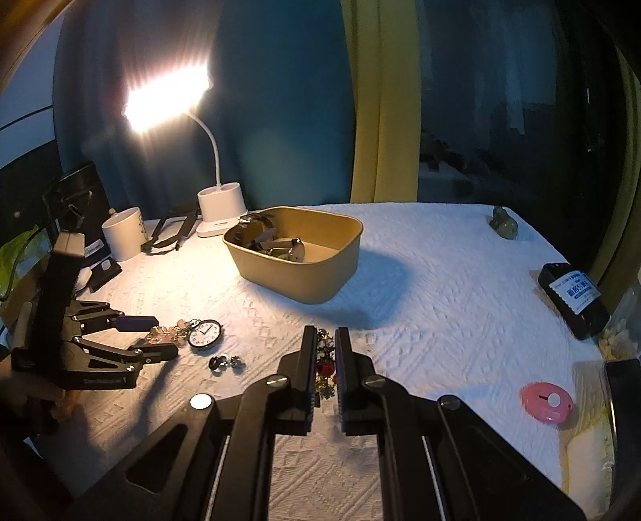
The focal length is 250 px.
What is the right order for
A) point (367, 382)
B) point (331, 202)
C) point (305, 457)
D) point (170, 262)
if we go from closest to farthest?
point (367, 382) < point (305, 457) < point (170, 262) < point (331, 202)

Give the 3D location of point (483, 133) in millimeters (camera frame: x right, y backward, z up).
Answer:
(491, -553, 414)

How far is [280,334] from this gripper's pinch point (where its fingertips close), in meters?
0.113

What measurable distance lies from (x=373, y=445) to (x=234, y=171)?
524 millimetres

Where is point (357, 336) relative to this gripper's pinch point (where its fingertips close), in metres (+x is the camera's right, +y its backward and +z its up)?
(0.030, -0.091, -0.027)

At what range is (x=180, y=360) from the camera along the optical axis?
0.203 m

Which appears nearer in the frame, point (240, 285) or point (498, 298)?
point (498, 298)

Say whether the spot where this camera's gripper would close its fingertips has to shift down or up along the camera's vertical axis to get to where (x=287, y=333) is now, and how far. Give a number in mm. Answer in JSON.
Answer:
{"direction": "down", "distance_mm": 26}

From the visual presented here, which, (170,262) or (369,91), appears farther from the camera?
(170,262)

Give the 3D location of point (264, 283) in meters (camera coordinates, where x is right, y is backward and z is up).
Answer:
(-0.071, -0.287, -0.019)

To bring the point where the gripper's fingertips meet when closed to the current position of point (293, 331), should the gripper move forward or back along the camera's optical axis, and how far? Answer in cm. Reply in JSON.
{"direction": "forward", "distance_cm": 10.4}

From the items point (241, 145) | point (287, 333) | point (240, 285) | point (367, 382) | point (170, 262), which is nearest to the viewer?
point (367, 382)

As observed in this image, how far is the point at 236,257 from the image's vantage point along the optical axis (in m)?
0.285

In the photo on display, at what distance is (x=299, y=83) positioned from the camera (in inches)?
14.21

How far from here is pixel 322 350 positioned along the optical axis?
4.79 inches

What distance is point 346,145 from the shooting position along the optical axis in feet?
1.460

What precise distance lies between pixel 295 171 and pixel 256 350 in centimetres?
37.2

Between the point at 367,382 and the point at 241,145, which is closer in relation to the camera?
the point at 367,382

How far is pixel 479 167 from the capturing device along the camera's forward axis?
0.622 m

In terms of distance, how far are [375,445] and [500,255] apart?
1.039ft

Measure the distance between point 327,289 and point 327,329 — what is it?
0.043m

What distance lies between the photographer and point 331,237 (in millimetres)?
333

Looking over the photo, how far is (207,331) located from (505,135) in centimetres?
99.2

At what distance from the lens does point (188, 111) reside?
29.4 cm

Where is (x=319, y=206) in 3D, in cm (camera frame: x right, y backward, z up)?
(-1.0, -50.1, 12.8)

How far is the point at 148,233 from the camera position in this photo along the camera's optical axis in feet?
1.573

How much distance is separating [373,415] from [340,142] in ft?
1.567
